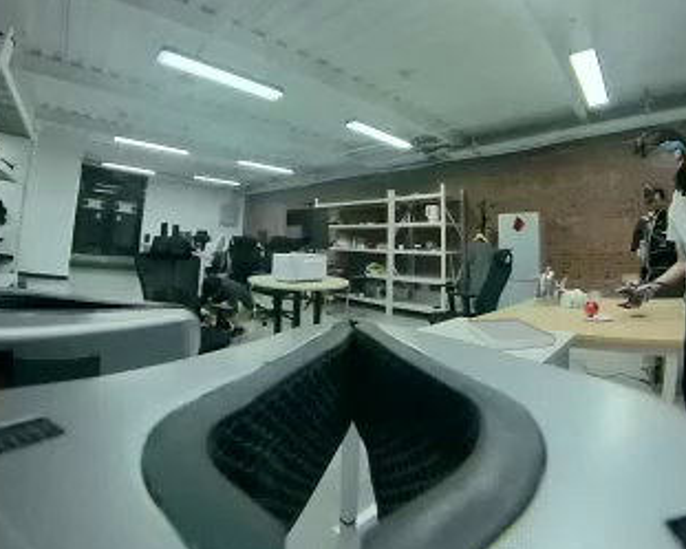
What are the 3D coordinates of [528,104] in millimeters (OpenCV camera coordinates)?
(2392, -2021, 3486)

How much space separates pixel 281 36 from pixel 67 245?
6.066m

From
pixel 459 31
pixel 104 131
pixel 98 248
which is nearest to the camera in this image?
pixel 459 31

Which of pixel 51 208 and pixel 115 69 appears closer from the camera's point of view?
pixel 115 69

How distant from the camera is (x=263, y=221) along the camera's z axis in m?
6.965

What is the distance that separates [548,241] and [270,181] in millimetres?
5206

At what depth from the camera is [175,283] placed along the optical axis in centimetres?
248.5

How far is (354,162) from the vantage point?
19.221 feet

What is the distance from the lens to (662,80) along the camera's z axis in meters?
2.386

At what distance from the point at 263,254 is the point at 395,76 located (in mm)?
3144

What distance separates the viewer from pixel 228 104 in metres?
3.906

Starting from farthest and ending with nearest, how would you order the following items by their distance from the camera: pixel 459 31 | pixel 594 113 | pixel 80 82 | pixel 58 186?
pixel 58 186 > pixel 594 113 > pixel 80 82 > pixel 459 31

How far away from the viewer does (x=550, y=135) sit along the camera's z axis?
3.568 metres

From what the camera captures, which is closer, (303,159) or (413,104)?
(413,104)

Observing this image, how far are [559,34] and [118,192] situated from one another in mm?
7837

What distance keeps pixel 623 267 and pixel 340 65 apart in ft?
13.612

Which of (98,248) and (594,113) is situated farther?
(98,248)

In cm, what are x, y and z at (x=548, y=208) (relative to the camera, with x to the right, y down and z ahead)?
(280.3, -75.7, 407.4)

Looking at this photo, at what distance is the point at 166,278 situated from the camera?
243.9cm

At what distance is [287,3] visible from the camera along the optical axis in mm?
1886

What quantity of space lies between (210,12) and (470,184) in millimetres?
4284

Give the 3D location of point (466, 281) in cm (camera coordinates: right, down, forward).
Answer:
(172.6, 14.7, 465.2)

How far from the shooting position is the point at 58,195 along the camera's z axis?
5.199 meters
